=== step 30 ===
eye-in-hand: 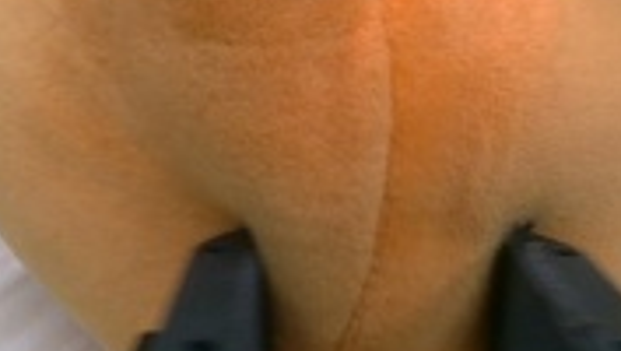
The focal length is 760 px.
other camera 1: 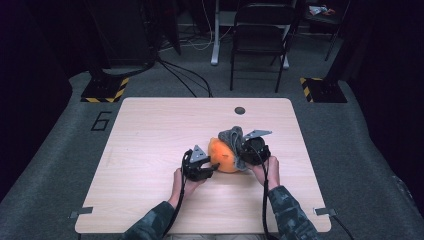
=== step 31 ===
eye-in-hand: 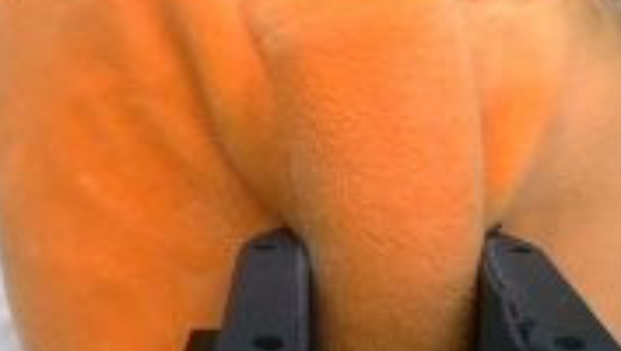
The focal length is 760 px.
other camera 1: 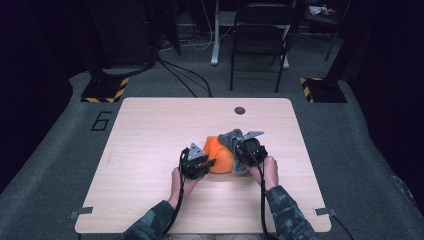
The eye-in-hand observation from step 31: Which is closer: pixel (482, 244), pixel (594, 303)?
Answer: pixel (482, 244)
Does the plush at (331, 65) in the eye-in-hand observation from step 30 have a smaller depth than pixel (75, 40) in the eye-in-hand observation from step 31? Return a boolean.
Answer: true
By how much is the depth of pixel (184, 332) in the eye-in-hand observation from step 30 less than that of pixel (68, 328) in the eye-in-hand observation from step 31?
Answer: 3.3 centimetres
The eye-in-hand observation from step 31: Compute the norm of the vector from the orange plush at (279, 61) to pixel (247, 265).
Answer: 2.4 centimetres
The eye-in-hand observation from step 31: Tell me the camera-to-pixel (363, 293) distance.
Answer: 9.0 centimetres
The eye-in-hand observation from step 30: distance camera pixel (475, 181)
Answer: 8.8 centimetres
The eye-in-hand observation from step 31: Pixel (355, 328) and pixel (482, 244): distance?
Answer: 1.9 centimetres
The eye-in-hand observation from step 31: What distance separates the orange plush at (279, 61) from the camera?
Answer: 9.2 centimetres
